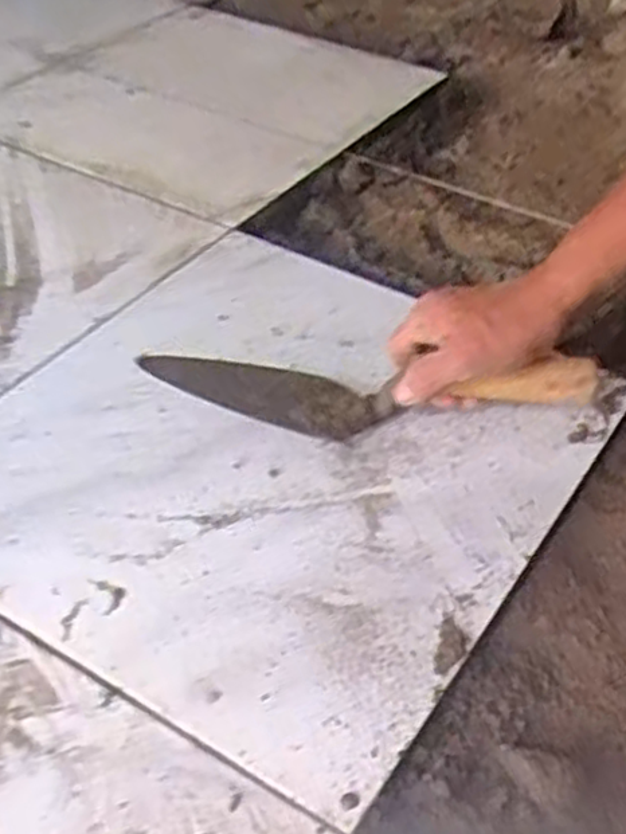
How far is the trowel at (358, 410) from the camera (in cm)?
60.0
